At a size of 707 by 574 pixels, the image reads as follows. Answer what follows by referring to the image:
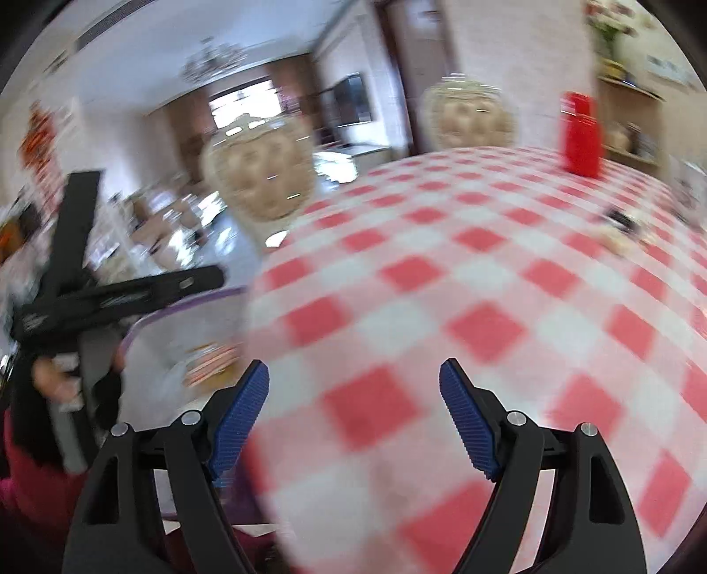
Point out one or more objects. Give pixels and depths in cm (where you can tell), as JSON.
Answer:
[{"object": "orange-striped packet", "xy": [212, 364], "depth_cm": 35.9}, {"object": "checked cloth", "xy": [486, 287], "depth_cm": 25.1}, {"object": "red canister", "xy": [581, 137]}]

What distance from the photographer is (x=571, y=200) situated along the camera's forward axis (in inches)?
14.85

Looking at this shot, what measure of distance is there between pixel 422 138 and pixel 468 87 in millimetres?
1525

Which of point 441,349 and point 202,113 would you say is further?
point 202,113

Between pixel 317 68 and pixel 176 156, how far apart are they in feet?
10.187

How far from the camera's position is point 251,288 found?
1.134ft

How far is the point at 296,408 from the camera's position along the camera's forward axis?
19.1 centimetres

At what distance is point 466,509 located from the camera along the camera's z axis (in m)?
0.108

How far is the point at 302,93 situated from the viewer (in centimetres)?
407.3

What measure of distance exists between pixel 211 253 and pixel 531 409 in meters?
3.198

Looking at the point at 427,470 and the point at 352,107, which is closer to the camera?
the point at 427,470

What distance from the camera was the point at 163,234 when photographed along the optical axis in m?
2.104

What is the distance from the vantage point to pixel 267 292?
327 millimetres

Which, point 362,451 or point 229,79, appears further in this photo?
point 229,79

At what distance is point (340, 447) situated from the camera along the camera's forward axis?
0.525ft

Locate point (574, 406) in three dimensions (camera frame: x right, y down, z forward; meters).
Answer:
(0.155, 0.080, 0.132)

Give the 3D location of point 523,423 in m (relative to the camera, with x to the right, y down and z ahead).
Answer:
(0.053, 0.041, 0.067)

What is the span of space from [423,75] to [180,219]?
3.175 metres
